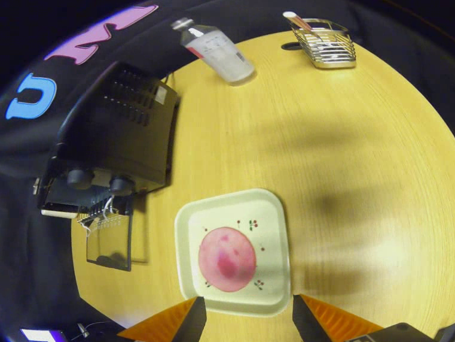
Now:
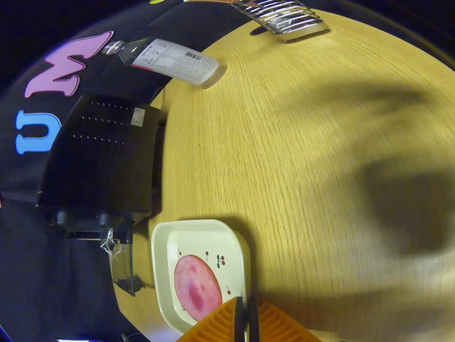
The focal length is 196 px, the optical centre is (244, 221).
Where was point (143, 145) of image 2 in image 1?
[159, 122]
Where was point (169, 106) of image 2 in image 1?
[183, 92]
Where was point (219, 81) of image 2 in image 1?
[249, 83]
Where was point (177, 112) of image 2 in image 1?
[194, 99]
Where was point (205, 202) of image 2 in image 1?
[232, 180]
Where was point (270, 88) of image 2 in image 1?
[301, 104]
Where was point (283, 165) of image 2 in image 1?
[307, 159]
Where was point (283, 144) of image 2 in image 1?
[309, 146]
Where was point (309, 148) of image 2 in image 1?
[327, 152]
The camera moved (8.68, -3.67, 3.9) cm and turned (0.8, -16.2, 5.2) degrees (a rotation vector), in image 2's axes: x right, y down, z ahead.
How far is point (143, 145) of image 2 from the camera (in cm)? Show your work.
Match in image 1: (159, 122)
Lens distortion: too large to triangulate
Depth ≈ 26.0 cm
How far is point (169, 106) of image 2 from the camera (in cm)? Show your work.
Match in image 1: (183, 92)
Lens distortion: too large to triangulate
Depth ≈ 30.5 cm
